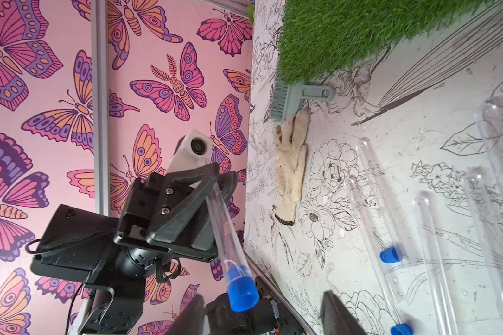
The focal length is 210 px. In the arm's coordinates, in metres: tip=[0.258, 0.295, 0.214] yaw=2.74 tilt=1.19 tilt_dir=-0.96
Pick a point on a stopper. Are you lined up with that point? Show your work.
Stopper: pixel (240, 295)
Going straight down, the gripper lands at: (483, 256)
Gap right in the image ≈ -0.024 m
Gap up in the image ≈ -0.003 m
Image right, in the arm's axes = (cos(yaw), sin(yaw)) = (cos(2.74), sin(2.74)) = (-0.920, 0.391)
Image up, in the arm's axes = (-sin(yaw), cos(yaw)) = (-0.391, -0.920)
Move = gap right × image right + gap up × image up = -0.024 × (-0.920, 0.391) + (-0.003) × (-0.391, -0.920) = (0.023, -0.007) m
Goal = tip + move = (0.258, 0.295) + (0.023, -0.007) = (0.281, 0.288) m
Distance to move = √(0.023² + (-0.007)²) = 0.024 m
Lined up (within 0.02 m)? 0.024 ≥ 0.02, so no
